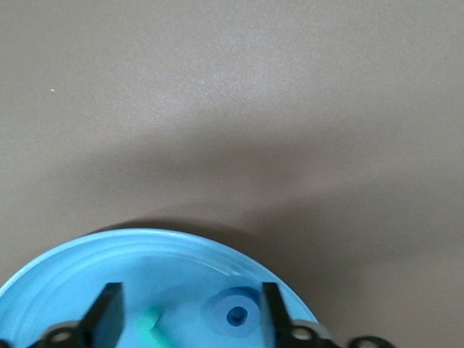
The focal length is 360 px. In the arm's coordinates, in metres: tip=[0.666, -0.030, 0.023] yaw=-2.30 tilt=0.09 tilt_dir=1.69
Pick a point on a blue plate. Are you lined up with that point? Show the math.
Blue plate: at (204, 286)
Spot straight below the gripper: (196, 276)
Gap right in the picture: about 0.004 m
Gap up in the picture: about -0.006 m
Picture right, in the arm's axes = (cos(yaw), sin(yaw)) = (cos(-2.30), sin(-2.30)) = (-0.666, -0.746)
Picture up, in the arm's axes = (-sin(yaw), cos(yaw)) = (0.746, -0.666)
Move = gap right * picture right + gap up * picture up = 0.004 * (-0.666, -0.746) + (-0.006) * (0.746, -0.666) = (-0.007, 0.001) m
Goal = tip + move = (0.666, -0.030) + (-0.007, 0.001) = (0.659, -0.029) m
Distance to move = sqrt((-0.007)^2 + 0.001^2) = 0.007 m
Lined up (within 0.02 m)? 0.007 < 0.02, so yes
